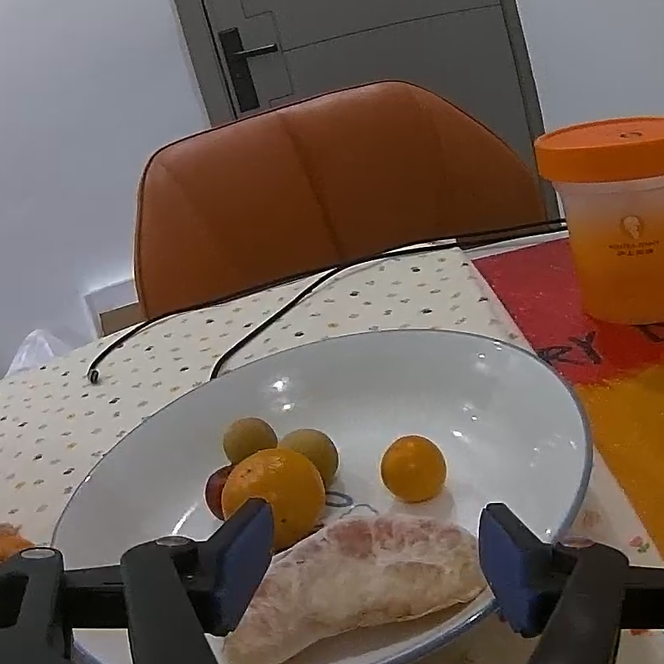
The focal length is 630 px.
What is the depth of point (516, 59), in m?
1.556
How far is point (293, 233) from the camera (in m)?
0.693
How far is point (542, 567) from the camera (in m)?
0.096
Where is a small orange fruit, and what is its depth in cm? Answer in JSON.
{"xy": [413, 467], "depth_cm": 22.9}
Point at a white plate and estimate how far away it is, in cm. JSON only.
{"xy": [505, 421], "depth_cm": 24.3}
